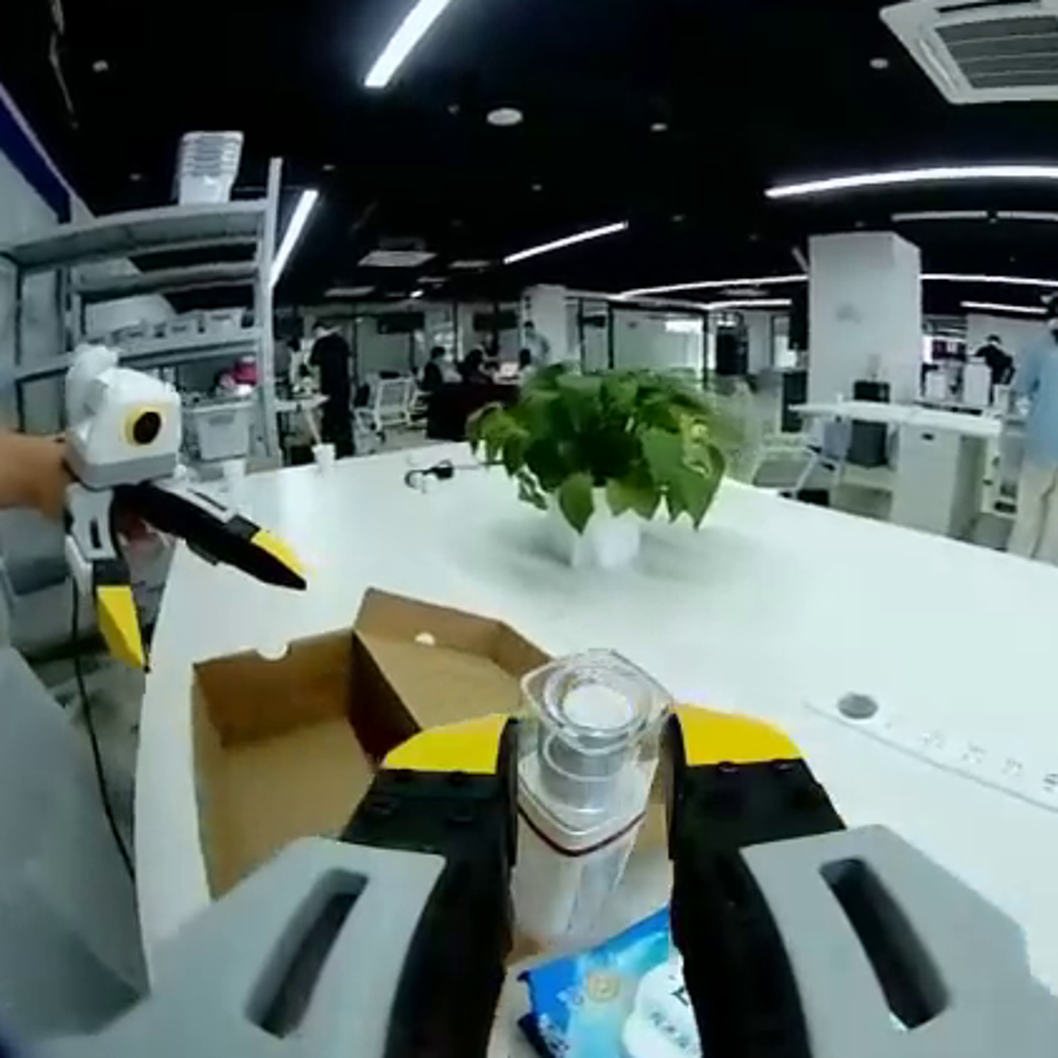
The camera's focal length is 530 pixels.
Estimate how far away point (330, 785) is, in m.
0.325
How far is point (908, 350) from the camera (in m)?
4.822
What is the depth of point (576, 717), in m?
0.100
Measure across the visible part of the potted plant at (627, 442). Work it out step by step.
Physical span ~ 29.1 cm
Opposite edges: (534, 504), (702, 394)
Span in pixels = sqrt((702 - 534)**2 + (504 - 394)**2) = 201 px
